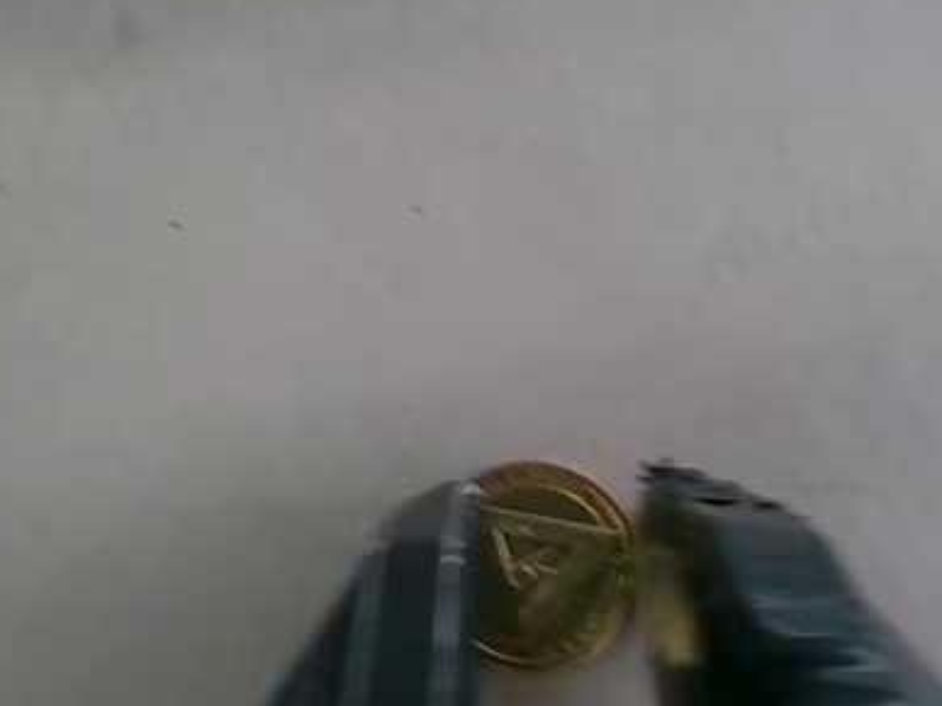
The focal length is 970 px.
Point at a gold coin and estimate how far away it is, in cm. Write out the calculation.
Location: (551, 566)
Endpoints: (553, 463), (553, 670)
Span in pixels = 670 − 463 = 207 px
True span ≈ 2.3 cm
Depth = focal length × true span / span in pixels = 970 × 2.3 / 207 = 10.8 cm
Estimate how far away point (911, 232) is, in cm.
12.7
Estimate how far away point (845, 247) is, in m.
0.126
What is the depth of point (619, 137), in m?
0.129
